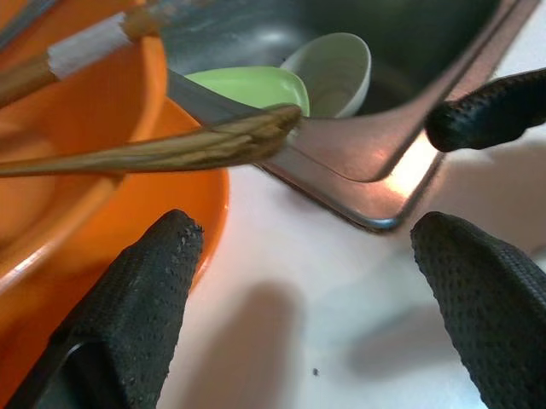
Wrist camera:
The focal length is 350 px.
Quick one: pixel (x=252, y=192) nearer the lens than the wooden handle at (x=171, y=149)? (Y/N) N
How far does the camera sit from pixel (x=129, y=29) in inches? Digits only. 4.5
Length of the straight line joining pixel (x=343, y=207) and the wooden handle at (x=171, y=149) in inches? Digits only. 3.9
